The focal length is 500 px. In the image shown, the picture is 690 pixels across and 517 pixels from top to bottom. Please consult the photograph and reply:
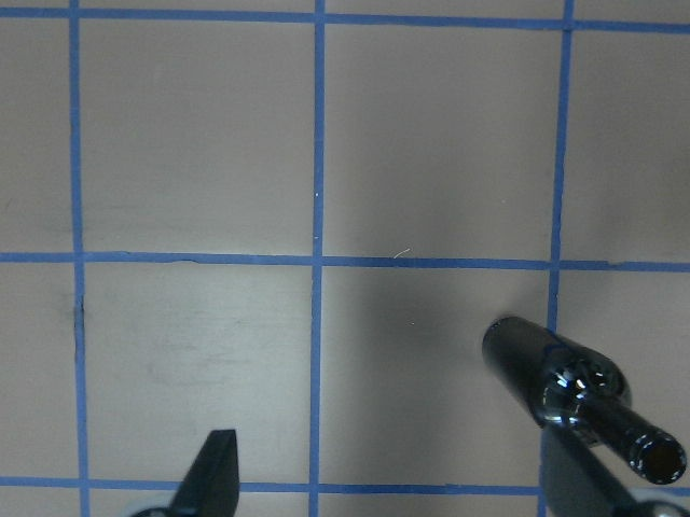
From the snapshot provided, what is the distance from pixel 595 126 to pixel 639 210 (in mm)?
96

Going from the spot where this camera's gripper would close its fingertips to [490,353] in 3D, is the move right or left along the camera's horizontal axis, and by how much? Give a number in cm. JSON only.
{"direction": "right", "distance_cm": 12.3}

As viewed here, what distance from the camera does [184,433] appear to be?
0.52 m

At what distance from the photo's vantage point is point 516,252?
1.659ft

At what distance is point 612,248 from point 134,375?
1.659 feet

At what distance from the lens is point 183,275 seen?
1.656 feet

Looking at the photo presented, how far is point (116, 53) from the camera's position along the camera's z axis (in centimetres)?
48.8

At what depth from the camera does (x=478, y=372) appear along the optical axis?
51.4 centimetres

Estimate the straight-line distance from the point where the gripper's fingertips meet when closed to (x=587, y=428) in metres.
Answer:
0.23

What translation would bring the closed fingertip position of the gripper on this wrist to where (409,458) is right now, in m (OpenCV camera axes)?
(0.050, 0.151, 0.360)

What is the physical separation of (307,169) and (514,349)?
0.26 metres

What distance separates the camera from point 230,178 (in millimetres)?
498

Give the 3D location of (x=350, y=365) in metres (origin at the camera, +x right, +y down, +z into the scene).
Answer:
(0.001, 0.111, 0.513)

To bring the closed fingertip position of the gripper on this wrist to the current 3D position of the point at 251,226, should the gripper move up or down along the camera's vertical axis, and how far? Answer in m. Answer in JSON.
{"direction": "up", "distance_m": 0.090}

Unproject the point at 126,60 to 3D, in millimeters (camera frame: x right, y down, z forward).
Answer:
(-219, -193, 488)

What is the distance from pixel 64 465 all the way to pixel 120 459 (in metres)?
0.06

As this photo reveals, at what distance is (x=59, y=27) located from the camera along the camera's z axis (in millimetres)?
485

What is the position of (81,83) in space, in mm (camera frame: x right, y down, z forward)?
(-264, -172, 490)

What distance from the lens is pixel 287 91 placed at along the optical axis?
492 mm

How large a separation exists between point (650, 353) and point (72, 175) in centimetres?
61.5

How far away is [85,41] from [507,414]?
566 millimetres

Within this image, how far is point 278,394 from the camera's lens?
0.52 metres
